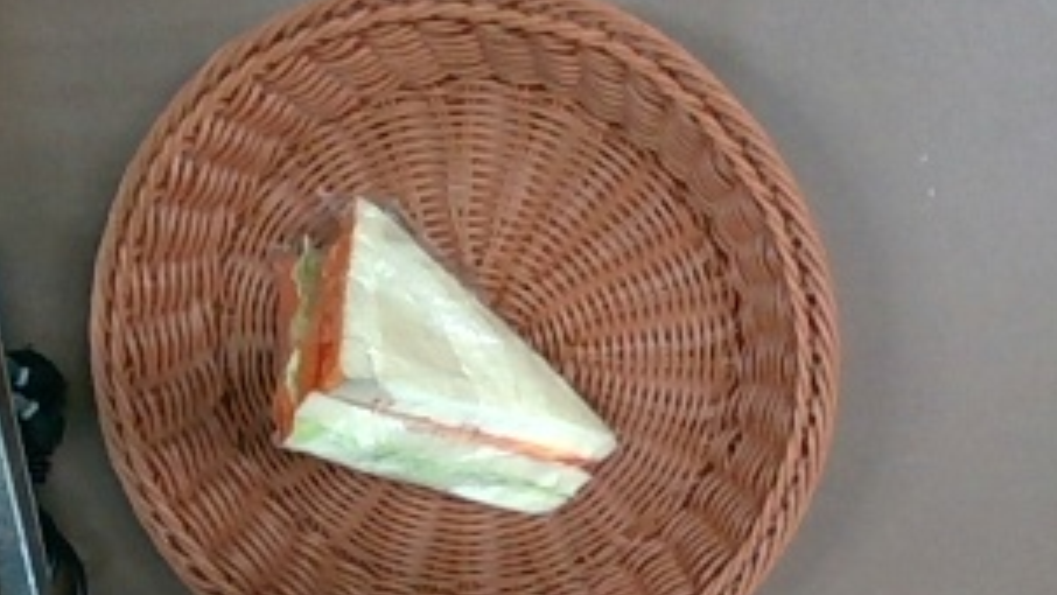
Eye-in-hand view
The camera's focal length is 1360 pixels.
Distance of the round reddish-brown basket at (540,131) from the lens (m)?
0.542 m
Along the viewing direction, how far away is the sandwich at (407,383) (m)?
0.470 m
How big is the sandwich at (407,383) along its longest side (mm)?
132 mm
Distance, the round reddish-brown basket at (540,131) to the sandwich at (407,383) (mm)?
135 mm
